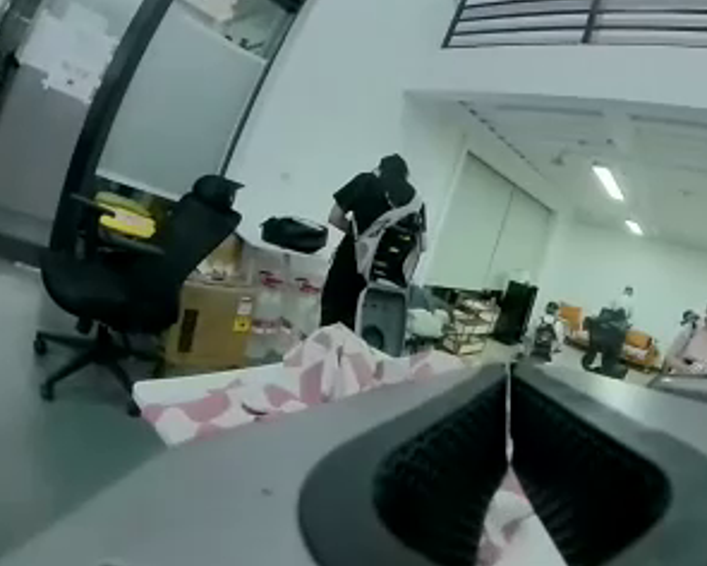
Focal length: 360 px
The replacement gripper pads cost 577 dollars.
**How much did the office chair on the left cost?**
Can't tell from the photo.

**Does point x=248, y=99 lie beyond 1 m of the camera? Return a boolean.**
true

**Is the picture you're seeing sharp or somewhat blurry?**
The picture is somewhat blurry, with little fine detail.

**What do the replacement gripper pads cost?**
577 dollars.

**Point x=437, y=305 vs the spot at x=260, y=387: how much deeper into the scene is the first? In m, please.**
3.91 m

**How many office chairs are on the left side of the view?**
There is one office chair on the left.

